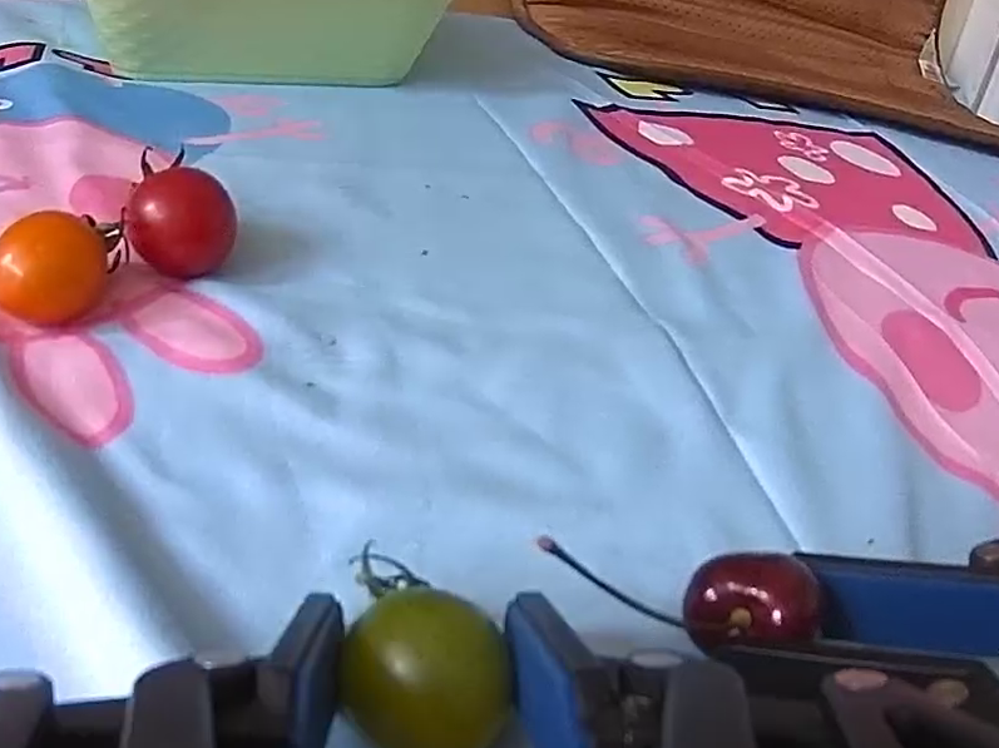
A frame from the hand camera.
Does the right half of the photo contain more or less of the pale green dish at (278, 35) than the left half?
less
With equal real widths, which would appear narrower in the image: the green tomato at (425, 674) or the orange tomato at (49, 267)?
the orange tomato
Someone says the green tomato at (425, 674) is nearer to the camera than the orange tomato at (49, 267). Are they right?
yes
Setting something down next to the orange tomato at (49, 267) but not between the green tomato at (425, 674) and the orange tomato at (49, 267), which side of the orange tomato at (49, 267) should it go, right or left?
left
